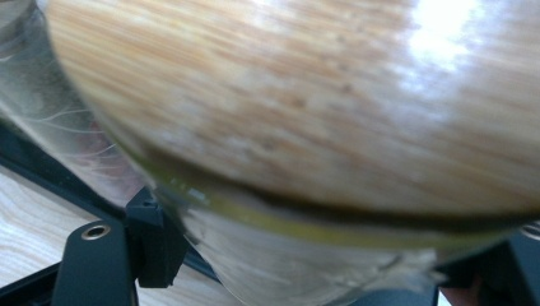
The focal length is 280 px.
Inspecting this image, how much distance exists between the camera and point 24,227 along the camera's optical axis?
0.616 feet

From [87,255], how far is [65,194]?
172mm

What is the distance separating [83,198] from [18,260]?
53 mm

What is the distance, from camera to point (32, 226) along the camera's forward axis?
188mm

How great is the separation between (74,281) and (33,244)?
184 millimetres

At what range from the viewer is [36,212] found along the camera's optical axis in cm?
19.3

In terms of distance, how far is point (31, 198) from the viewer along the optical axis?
199 millimetres

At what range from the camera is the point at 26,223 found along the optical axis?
7.45 inches

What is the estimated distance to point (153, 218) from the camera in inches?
2.63

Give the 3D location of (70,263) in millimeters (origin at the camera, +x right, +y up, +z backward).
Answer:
(-38, -21, -52)

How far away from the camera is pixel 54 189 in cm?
19.3

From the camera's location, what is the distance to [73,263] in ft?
0.172

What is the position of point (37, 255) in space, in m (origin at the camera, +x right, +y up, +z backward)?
(-0.151, -0.067, -0.178)

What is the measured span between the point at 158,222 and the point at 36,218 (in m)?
0.186

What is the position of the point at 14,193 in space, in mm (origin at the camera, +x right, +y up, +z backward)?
(-186, -30, -200)

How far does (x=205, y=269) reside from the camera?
0.550 ft
